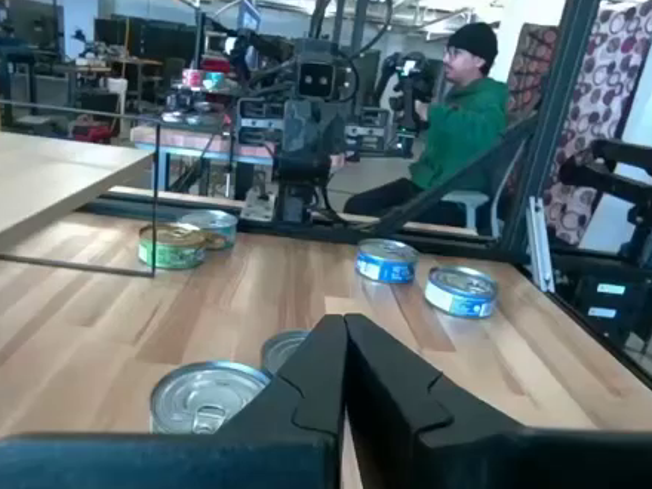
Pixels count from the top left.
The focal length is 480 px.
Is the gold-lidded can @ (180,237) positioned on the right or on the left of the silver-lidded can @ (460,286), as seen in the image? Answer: Left
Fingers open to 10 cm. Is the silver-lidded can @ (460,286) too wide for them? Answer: Nope
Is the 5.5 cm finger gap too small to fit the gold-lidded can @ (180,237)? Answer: Yep
